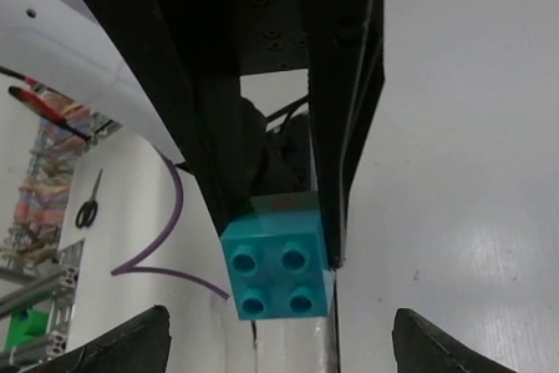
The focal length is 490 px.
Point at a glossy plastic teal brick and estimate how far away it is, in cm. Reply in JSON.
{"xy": [275, 251], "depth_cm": 15.3}
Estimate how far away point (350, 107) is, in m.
0.143
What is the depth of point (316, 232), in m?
0.150
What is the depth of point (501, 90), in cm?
44.0
